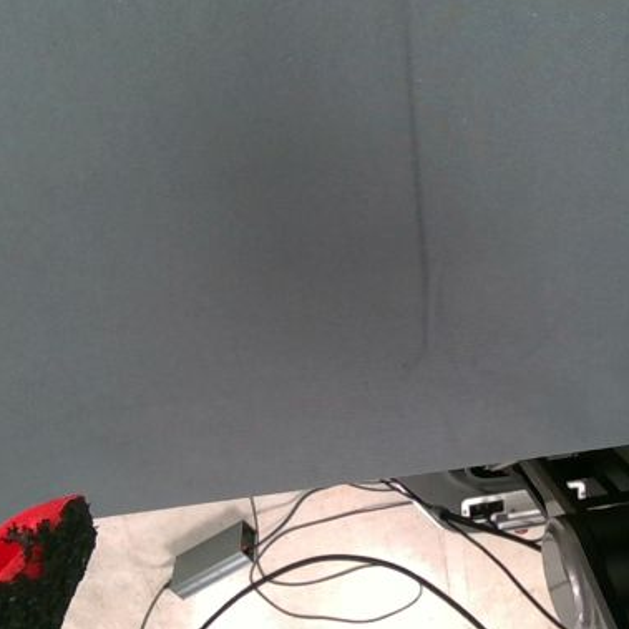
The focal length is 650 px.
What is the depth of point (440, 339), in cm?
28.8
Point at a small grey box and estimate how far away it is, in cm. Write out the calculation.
Location: (211, 553)
Endpoints: (171, 581), (256, 535)
Size in the image = √((256 − 171)² + (581 − 535)²) = 97 px
True size ≈ 22.1 cm
Distance = focal length × true size / size in the image = 650 × 22.1 / 97 = 148.1 cm
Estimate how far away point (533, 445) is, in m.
0.324
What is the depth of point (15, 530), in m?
0.078
